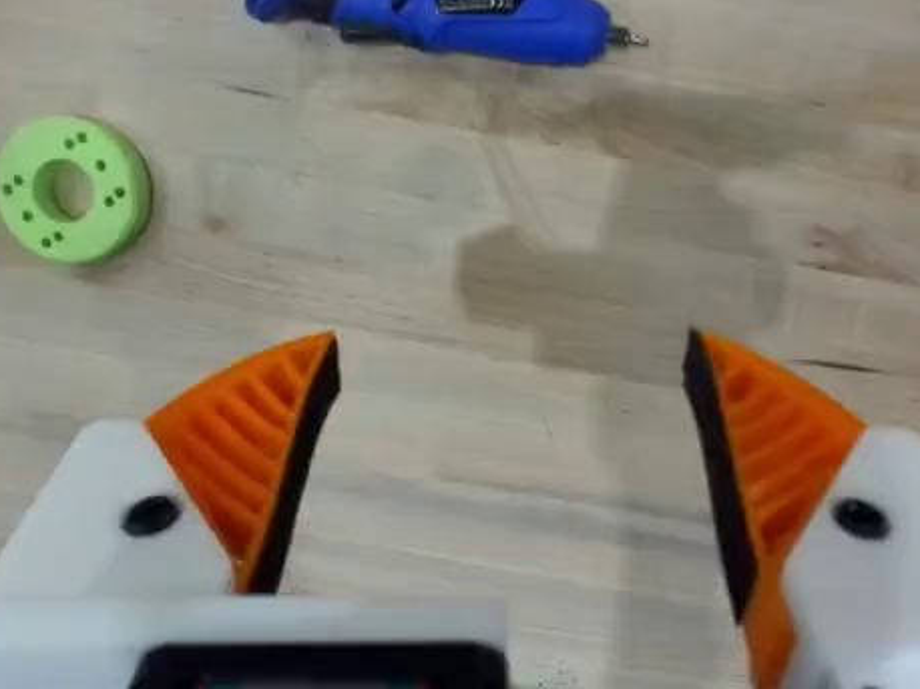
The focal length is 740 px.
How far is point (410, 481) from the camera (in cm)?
49.4
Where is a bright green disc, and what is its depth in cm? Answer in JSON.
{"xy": [57, 139], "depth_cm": 44.1}
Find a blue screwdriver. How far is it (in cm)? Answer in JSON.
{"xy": [469, 9], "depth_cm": 39.8}
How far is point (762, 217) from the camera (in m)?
0.458
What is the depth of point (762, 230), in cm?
45.9
